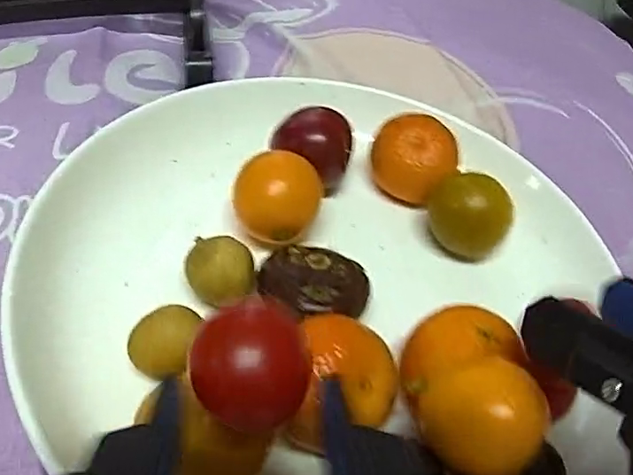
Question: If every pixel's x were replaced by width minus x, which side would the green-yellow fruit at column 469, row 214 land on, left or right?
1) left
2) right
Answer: 1

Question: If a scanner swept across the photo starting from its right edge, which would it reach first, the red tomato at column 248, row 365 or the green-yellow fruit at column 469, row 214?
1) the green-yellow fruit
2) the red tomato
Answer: 1

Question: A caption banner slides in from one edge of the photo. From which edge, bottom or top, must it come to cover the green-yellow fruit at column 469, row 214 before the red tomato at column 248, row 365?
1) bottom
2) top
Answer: 2

